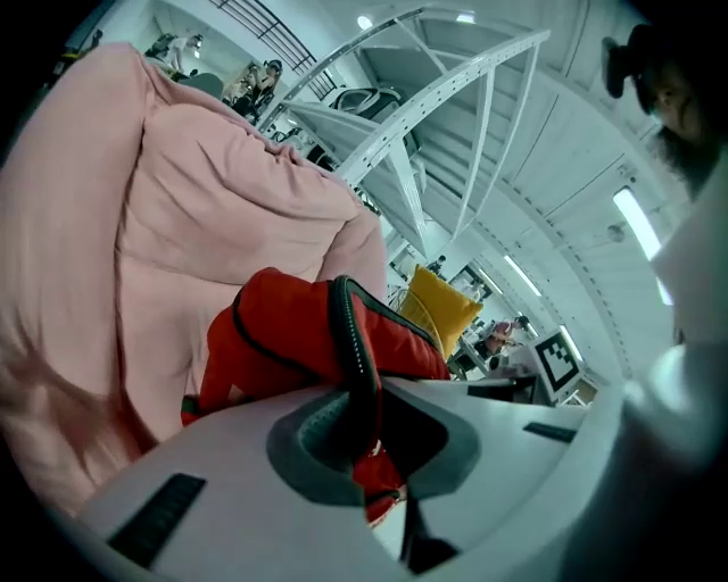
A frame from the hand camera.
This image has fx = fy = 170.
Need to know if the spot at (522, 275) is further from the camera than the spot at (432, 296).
yes
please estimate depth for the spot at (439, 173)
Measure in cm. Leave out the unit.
95.7
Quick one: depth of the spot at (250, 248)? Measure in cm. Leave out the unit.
20.9
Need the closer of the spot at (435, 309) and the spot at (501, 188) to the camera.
spot at (435, 309)
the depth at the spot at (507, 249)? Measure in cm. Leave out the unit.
324.3
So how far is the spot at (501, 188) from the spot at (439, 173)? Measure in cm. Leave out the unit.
195.8
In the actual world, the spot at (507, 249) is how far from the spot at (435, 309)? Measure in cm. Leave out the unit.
404.4
